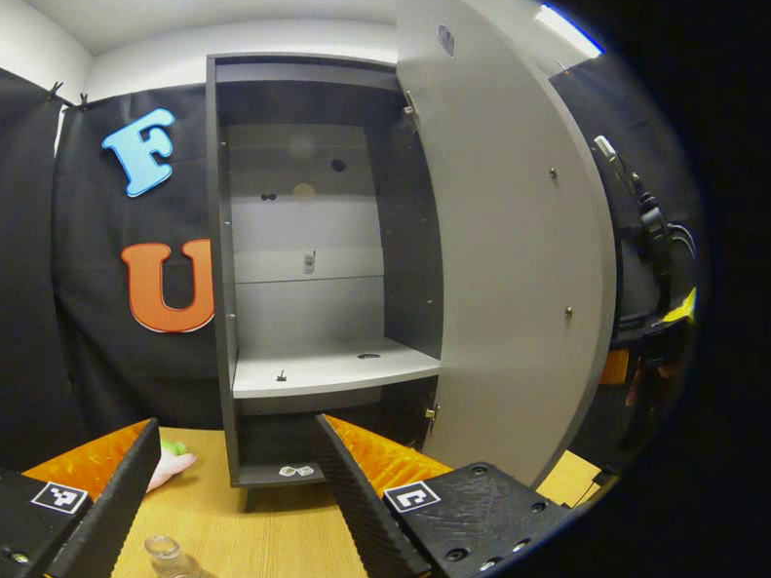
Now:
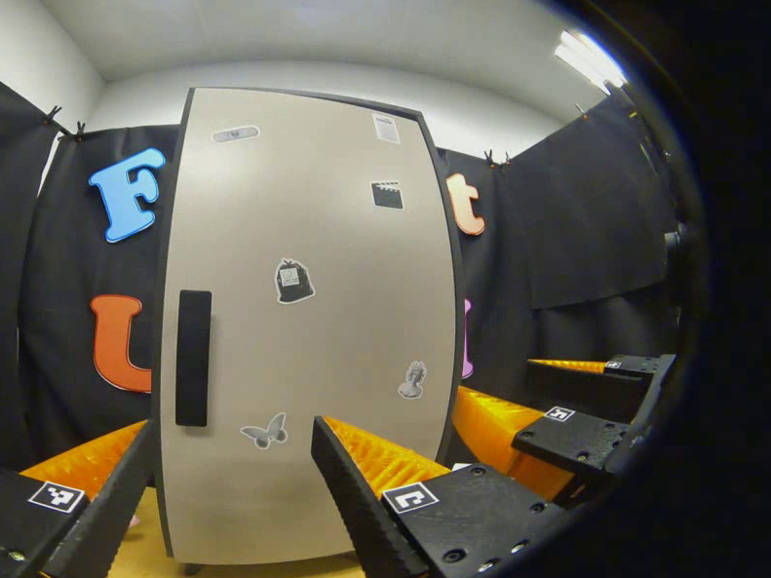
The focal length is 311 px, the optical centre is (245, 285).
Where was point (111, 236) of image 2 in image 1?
[132, 191]
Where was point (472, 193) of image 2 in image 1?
hidden
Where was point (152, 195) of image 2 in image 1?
[166, 150]
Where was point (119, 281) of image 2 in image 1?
[146, 230]
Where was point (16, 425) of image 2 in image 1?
[59, 385]
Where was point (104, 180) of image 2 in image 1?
[117, 142]
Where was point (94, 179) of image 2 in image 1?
[106, 143]
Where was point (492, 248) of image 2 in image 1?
hidden
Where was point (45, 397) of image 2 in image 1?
[86, 353]
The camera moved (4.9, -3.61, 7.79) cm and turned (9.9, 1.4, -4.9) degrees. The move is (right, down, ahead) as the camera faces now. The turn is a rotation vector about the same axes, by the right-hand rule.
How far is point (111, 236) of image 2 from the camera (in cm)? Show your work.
Same point in image 1: (132, 191)
Lens distortion: too large to triangulate
Depth by eye ≈ 90.4 cm
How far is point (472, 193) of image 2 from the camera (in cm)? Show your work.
Same point in image 1: hidden, so can't triangulate
Depth by eye ≈ 91.9 cm
